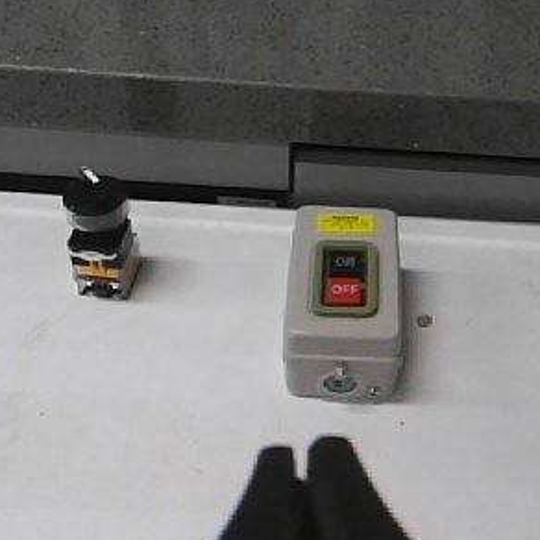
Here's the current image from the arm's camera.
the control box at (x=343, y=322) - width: 5.6 centimeters.
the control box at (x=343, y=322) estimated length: 10.7 centimeters.
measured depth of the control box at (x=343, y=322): 44.3 centimeters.
